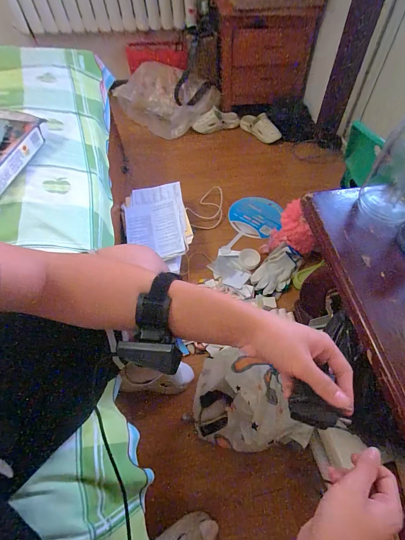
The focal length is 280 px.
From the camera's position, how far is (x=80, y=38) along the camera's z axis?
4.977 feet

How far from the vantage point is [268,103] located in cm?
154.8

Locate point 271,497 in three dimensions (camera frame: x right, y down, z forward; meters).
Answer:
(0.181, 0.595, 0.656)

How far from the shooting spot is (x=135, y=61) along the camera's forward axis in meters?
1.58

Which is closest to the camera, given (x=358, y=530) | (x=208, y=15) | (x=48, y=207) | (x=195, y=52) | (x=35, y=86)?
(x=358, y=530)

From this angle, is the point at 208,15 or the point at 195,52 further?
the point at 195,52

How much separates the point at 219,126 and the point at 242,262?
2.994 feet

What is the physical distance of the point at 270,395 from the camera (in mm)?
680

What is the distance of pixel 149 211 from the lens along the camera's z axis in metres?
1.16

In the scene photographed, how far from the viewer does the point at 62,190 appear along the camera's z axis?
0.77m

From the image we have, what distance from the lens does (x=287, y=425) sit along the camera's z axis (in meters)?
0.68

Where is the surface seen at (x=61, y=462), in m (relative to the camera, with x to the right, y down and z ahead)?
(-0.214, 0.298, 0.426)

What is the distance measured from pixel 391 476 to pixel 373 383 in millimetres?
180

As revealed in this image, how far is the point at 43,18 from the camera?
1.51 m

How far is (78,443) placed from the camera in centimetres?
44.8

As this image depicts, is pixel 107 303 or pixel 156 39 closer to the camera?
pixel 107 303

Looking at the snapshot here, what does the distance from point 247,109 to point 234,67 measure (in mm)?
192

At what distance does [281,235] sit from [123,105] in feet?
3.47

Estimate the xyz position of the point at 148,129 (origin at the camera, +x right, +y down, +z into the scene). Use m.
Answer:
(-0.271, -0.731, 1.568)

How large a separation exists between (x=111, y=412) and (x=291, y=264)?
0.80 metres

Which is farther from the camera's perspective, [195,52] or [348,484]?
[195,52]

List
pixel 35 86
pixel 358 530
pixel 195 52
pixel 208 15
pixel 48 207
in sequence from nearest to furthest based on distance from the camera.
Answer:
pixel 358 530, pixel 48 207, pixel 35 86, pixel 208 15, pixel 195 52

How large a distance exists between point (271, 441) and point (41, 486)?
1.684 ft
